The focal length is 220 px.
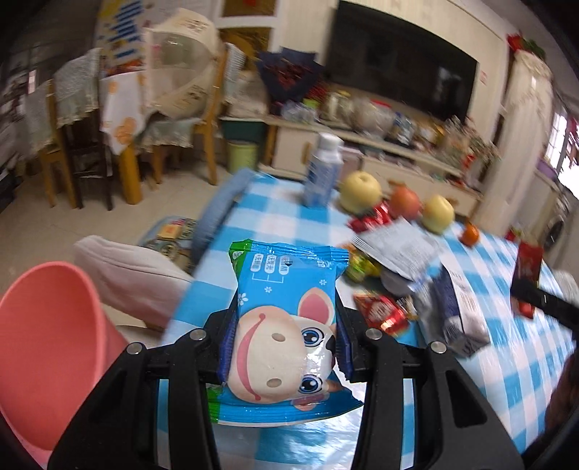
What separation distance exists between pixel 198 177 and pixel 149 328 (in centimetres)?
130.3

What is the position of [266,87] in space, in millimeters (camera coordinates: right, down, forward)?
(-122, -933, 1165)

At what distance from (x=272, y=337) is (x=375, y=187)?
1.221ft

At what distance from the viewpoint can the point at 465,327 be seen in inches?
5.92

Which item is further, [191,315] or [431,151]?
[431,151]

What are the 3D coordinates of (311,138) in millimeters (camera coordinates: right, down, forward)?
(155, -599, 1260)

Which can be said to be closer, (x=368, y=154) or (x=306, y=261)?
(x=306, y=261)

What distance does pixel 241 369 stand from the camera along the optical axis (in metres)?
0.069

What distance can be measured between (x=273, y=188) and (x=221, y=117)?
1.162 metres

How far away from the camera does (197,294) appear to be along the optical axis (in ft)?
0.741

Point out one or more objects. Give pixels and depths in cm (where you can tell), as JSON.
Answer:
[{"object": "pink bin", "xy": [47, 347]}, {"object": "blue cartoon-print snack wrapper", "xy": [286, 300], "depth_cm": 9.3}]

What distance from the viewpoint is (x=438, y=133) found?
124.4cm

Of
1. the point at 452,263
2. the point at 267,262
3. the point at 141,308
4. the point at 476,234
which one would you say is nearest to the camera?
the point at 267,262

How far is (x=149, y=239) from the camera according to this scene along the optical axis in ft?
1.774

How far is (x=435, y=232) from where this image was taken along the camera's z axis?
41.0cm

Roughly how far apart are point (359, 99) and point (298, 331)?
4.856ft

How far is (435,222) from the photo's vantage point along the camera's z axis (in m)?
0.392

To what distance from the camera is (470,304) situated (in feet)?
0.603
